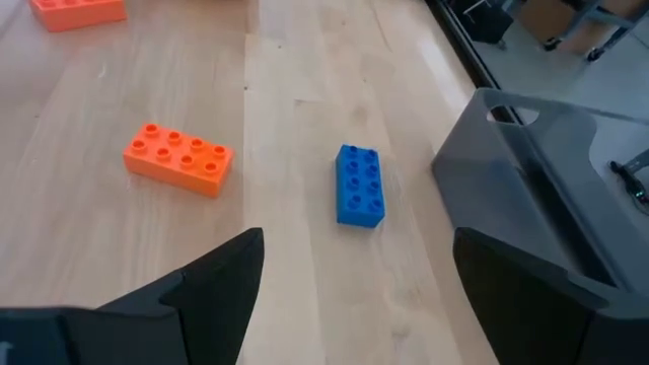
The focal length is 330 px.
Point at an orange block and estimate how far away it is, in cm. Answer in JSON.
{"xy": [169, 156], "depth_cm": 21.4}
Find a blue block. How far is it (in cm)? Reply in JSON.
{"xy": [359, 187], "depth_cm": 24.8}
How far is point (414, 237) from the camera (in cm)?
26.2
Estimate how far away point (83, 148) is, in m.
0.224
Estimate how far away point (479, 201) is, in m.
0.248
